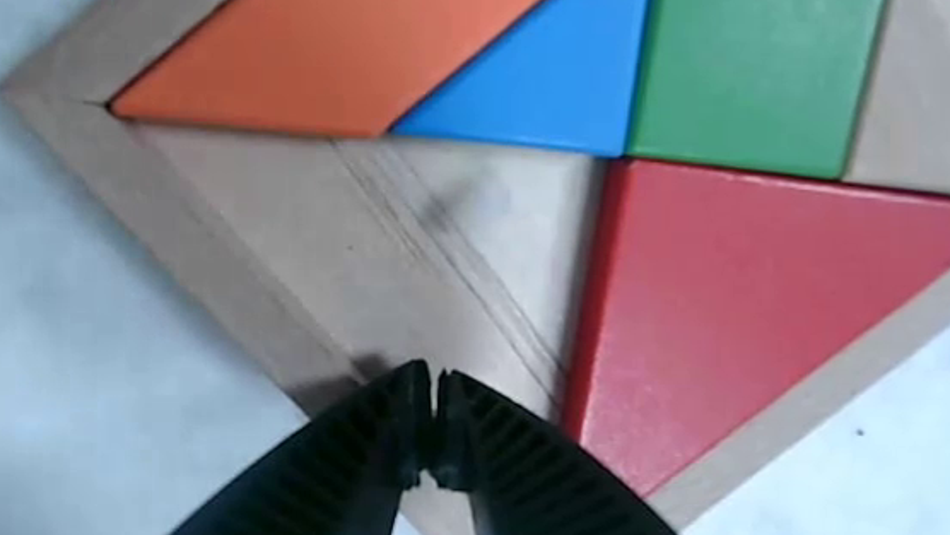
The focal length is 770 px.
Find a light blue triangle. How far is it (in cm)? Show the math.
Position in the image: (552, 84)
Opposite edges: (523, 18), (624, 139)
Size in pixels = √((624 - 523)² + (139 - 18)²) = 158 px
True size ≈ 2.4 cm
Depth = focal length × true size / size in pixels = 770 × 2.4 / 158 = 11.7 cm
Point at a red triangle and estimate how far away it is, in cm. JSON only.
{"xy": [732, 281], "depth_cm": 13.2}
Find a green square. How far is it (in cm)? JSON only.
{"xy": [766, 12], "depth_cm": 12.1}
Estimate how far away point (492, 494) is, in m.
0.10
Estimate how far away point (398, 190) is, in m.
0.12
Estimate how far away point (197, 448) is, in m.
0.12
